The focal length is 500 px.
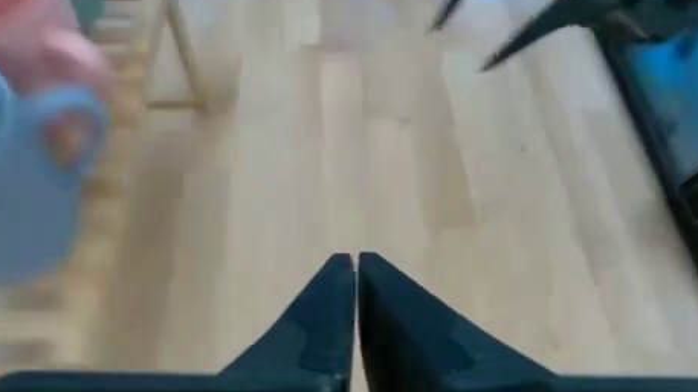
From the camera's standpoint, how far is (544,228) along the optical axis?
481 millimetres

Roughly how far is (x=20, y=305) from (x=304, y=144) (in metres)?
0.320

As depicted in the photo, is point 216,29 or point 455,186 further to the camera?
point 216,29

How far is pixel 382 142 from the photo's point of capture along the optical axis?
20.66 inches

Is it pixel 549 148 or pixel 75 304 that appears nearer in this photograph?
pixel 75 304

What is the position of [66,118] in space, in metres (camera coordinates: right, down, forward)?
(-0.135, -0.037, 0.223)

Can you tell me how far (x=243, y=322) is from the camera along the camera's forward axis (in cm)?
42.1

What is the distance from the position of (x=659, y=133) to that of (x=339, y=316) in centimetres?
57.4

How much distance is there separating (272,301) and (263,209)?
0.304 feet

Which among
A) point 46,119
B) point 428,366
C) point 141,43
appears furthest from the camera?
point 141,43

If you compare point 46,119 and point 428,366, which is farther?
point 46,119

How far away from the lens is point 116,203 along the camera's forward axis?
0.936ft

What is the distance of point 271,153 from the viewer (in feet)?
1.679

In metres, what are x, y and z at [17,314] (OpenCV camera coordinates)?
(-0.176, 0.063, 0.247)

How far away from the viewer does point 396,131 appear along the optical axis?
0.533 metres

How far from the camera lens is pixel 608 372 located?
0.418m

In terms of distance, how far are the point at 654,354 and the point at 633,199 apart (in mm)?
151

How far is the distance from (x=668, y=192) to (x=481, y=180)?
17.7 centimetres

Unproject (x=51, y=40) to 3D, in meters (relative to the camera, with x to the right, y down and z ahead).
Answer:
(-0.154, -0.081, 0.241)

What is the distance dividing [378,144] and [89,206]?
31.0 centimetres

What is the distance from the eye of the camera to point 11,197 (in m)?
0.206

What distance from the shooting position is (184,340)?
411mm

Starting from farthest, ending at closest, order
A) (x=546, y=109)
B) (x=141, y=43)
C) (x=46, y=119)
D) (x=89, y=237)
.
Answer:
(x=546, y=109), (x=141, y=43), (x=89, y=237), (x=46, y=119)
